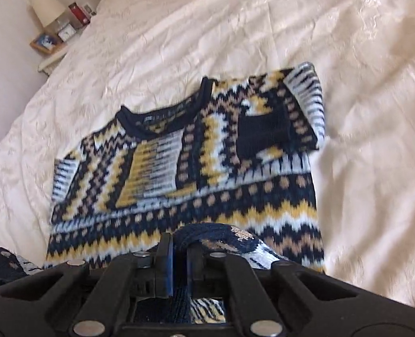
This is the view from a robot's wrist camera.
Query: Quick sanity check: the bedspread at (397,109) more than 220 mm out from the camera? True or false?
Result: true
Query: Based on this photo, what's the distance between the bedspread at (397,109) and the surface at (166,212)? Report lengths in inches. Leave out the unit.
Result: 11.6
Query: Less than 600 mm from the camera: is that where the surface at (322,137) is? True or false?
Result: true
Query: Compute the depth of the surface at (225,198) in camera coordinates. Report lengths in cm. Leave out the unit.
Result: 32.4
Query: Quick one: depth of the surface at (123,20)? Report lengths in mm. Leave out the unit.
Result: 1008
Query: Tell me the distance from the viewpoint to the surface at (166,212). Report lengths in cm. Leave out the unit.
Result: 35.3
